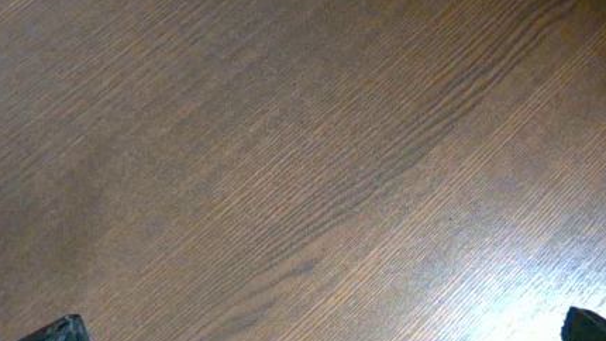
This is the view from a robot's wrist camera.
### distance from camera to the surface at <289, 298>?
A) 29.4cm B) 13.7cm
A

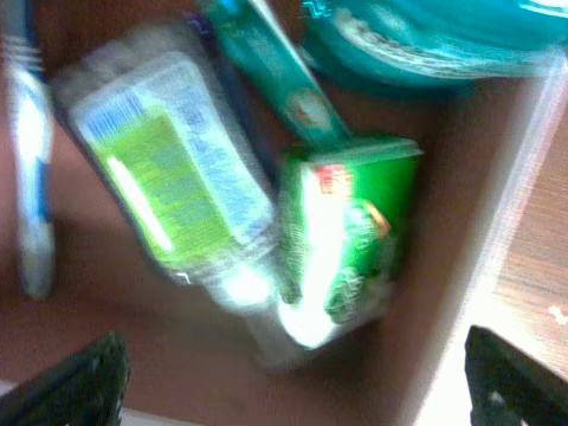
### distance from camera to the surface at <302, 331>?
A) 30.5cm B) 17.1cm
B

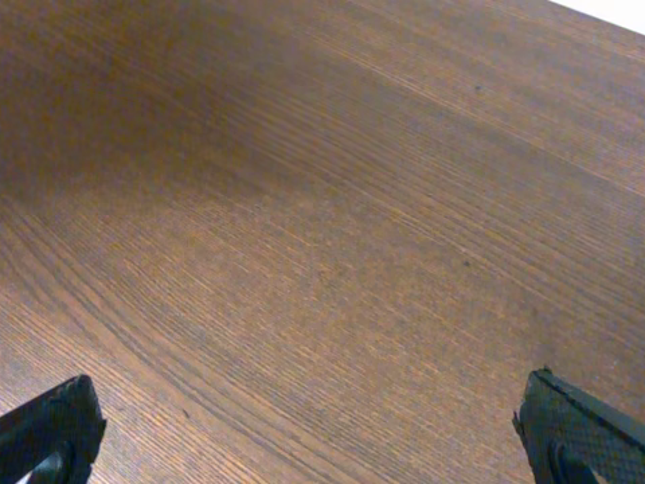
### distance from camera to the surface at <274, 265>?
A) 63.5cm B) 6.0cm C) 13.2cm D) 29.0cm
D

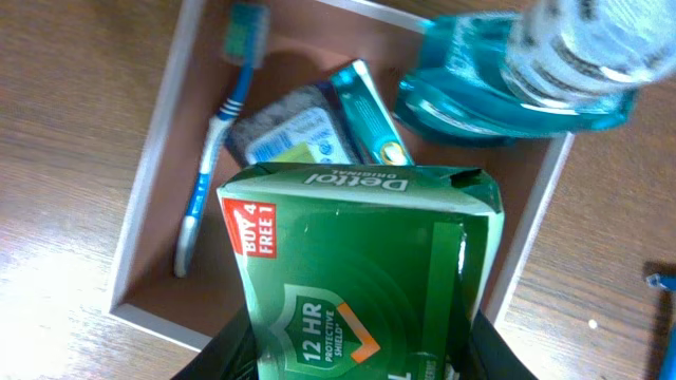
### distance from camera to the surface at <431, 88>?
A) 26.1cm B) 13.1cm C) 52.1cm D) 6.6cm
B

